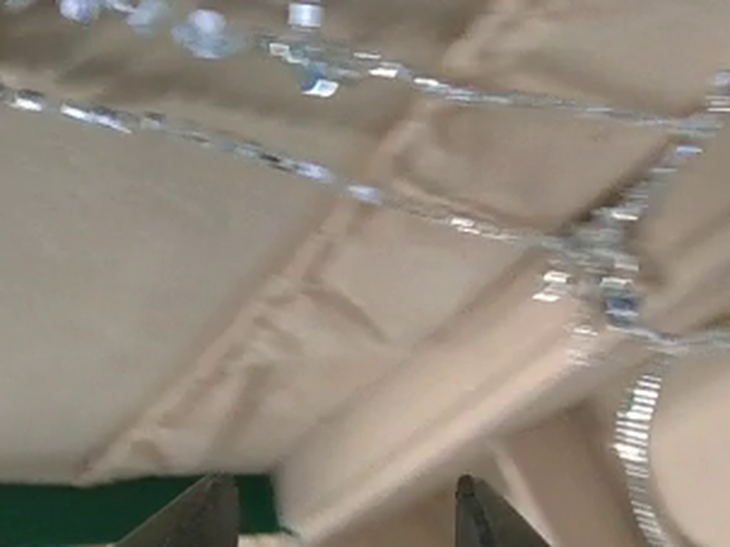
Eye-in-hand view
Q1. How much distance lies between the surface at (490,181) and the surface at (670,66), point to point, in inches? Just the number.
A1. 1.4

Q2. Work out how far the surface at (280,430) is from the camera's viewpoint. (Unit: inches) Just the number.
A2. 10.0

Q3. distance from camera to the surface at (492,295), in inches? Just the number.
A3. 7.9

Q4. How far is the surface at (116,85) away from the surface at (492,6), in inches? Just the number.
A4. 2.1

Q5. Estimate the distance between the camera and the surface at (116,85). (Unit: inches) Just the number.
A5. 5.2

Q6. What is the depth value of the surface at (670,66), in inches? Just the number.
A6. 6.1

